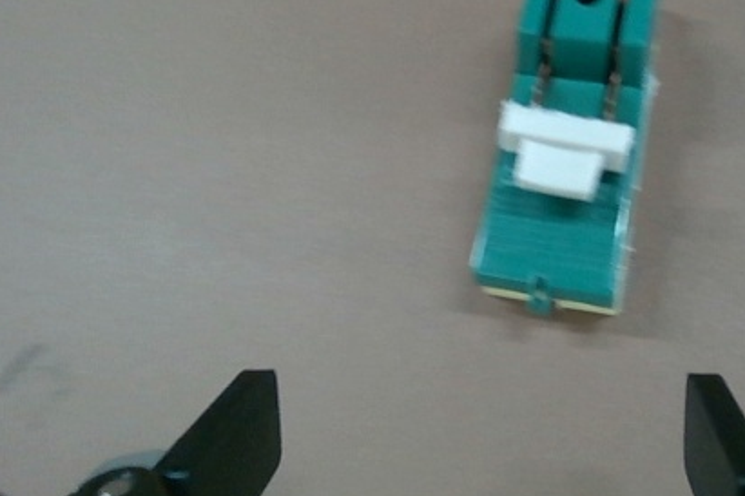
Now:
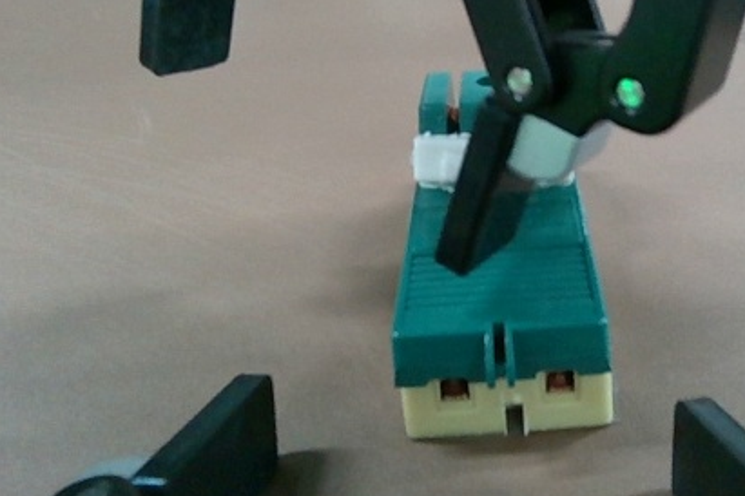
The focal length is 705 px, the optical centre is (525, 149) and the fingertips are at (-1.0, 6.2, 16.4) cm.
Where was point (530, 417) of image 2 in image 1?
[561, 305]
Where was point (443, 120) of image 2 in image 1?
[536, 57]
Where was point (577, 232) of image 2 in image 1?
[619, 194]
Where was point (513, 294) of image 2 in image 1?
[557, 249]
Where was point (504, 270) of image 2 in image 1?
[558, 219]
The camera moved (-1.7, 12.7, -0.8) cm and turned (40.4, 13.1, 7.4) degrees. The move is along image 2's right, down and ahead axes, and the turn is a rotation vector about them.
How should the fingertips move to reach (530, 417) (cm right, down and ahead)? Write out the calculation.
Match in image 1: (561, 305)
Lens distortion: small
With the camera's turn undone = (561, 305) rotated by (-40.4, -13.1, -7.4) degrees = (442, 1093)
Disparity in y = 1093 − 417 = 676 px
Pixels from centre = 1093 − 149 = 944 px
Depth = (focal length × move down − pixels from centre × move ahead) / disparity = (705 × 12.7 − 944 × (-0.8)) / 676 = (8953.5 − (-755.2)) / 676 = 9708.7 / 676 = 14.4 cm
Right of the camera = (x − centre x) × depth / focal length = (530 − 525) × 14.4 / 705 = 0.1 cm
Down from the camera = (y − centre y) × depth / focal length = (417 − 149) × 14.4 / 705 = 5.5 cm
From the fingertips = (right, down, depth) − fingertips = (0.1, 5.5, 14.4) − (-1.0, 6.2, 16.4) = (1.1, -0.7, -2.0) cm
Between the fingers? yes
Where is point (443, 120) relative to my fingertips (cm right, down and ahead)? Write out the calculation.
Match in image 1: (536, 57)
Lens distortion: small
With the camera's turn undone = (536, 57) rotated by (-40.4, -13.1, -7.4) degrees = (376, 624)
Disparity in y = 624 − 120 = 504 px
Pixels from centre = 624 − 149 = 475 px
Depth = (focal length × move down − pixels from centre × move ahead) / disparity = (705 × 12.7 − 475 × (-0.8)) / 504 = (8953.5 − (-380)) / 504 = 9333.5 / 504 = 18.5 cm
Right of the camera = (x − centre x) × depth / focal length = (443 − 525) × 18.5 / 705 = -2.2 cm
Down from the camera = (y − centre y) × depth / focal length = (120 − 149) × 18.5 / 705 = -0.8 cm
From the fingertips = (right, down, depth) − fingertips = (-2.2, -0.8, 18.5) − (-1.0, 6.2, 16.4) = (-1.2, -7.0, 2.1) cm
Between the fingers? no
